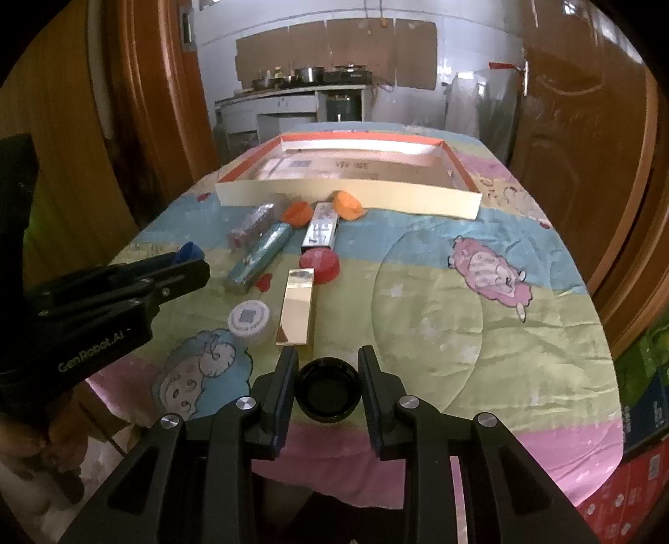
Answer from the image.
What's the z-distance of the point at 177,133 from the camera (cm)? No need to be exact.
30 centimetres

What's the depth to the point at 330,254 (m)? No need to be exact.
0.19 metres

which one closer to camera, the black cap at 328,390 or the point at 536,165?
The black cap at 328,390

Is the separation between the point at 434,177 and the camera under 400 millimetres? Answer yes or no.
Yes

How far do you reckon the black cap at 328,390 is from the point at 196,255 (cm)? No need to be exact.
12 centimetres

